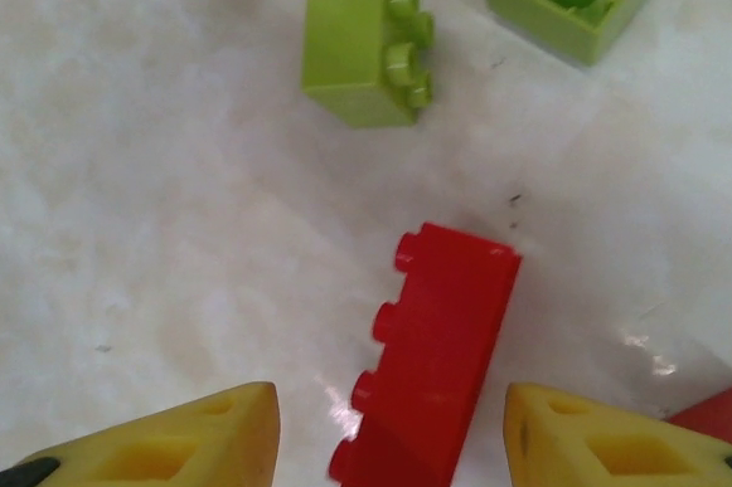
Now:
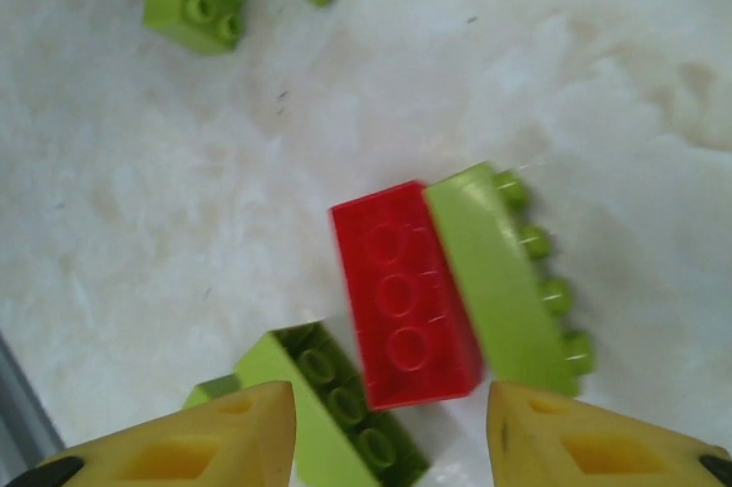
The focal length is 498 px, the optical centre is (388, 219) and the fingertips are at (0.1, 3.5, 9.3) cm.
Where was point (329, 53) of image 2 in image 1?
[600, 135]
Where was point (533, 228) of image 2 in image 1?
out of view
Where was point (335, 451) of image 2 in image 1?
out of view
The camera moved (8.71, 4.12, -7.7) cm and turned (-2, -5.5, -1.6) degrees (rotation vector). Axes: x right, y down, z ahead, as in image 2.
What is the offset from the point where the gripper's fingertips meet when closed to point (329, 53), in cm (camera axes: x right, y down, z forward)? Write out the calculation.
In image 1: (600, 135)
Lens distortion: small
Without the rotation = (600, 135) rotated by (2, 5.5, 1.6) degrees = (663, 120)
Disparity in x = 663 - 329 = 334 px
Pixels from centre = 663 - 388 = 275 px
Depth = (focal length * move right - pixels from centre * move ahead) / disparity = (498 * 8.71 - 275 * (-7.7)) / 334 = (4337.58 - (-2117.5)) / 334 = 6455.08 / 334 = 19.3 cm
Right of the camera = (x - centre x) * depth / focal length = (329 - 388) * 19.3 / 498 = -2.3 cm
Down from the camera = (y - centre y) * depth / focal length = (53 - 219) * 19.3 / 498 = -6.4 cm
From the fingertips = (right, down, depth) - fingertips = (-2.3, -6.4, 19.3) - (0.1, 3.5, 9.3) = (-2.4, -9.9, 10.0) cm
If I closed now, would that point be between the fingertips? no
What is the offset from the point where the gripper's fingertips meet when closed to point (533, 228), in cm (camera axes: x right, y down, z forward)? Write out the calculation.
In image 1: out of view, so can't triangulate
Depth by eye ~ 13.6 cm
Right of the camera = (x - centre x) * depth / focal length = (533 - 388) * 13.6 / 498 = 4.0 cm
Down from the camera = (y - centre y) * depth / focal length = (228 - 219) * 13.6 / 498 = 0.2 cm
From the fingertips = (right, down, depth) - fingertips = (4.0, 0.2, 13.6) - (0.1, 3.5, 9.3) = (3.9, -3.3, 4.3) cm
If I closed now, would that point be between the fingertips? no
